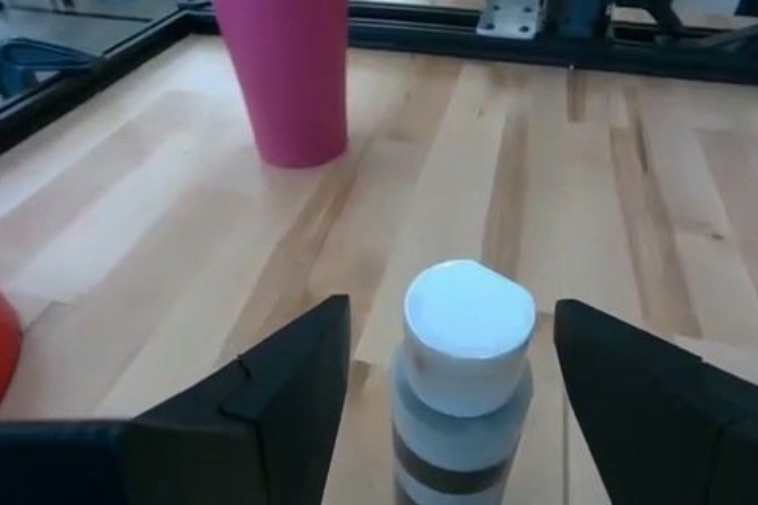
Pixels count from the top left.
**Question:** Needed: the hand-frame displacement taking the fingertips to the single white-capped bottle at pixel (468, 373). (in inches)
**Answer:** right by 0.1 in, down by 0.1 in, back by 0.6 in

